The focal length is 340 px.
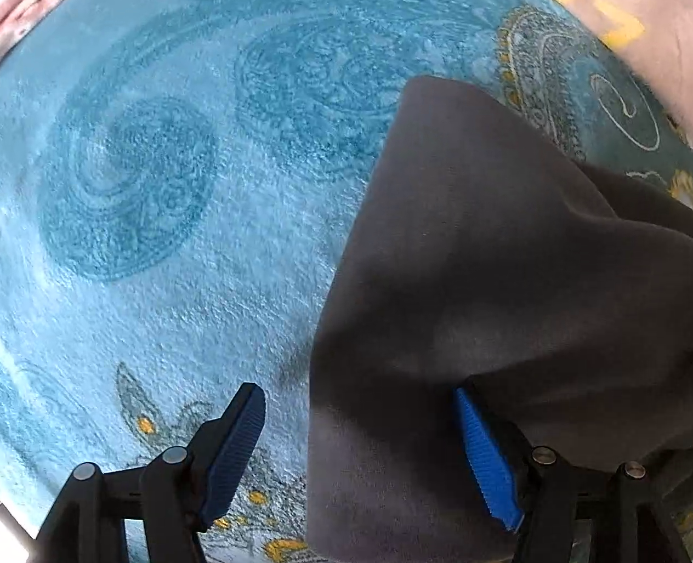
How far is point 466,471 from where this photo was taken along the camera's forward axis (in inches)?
3.85

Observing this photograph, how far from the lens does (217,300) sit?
0.121 meters

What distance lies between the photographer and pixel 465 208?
0.114 m

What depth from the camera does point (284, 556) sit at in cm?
11.5

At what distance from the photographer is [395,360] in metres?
0.110

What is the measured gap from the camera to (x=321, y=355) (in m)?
0.110

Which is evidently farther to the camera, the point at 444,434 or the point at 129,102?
the point at 129,102

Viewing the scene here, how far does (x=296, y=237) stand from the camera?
12.4 centimetres

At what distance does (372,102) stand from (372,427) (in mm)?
129

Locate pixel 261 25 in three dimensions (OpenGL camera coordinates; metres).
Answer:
(-0.045, 0.134, -0.134)

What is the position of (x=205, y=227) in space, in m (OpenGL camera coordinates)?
(-0.056, 0.021, -0.123)

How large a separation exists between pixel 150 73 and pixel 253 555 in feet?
0.804

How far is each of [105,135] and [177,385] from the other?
127mm

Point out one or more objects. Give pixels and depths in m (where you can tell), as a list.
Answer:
- teal patterned bedspread [130, 186]: 0.123 m
- dark grey garment [514, 269]: 0.110 m
- fluffy pink garment [679, 22]

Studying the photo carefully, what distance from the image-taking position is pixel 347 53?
13.3 centimetres

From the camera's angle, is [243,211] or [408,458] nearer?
[408,458]

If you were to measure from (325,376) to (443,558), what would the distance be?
0.083 m
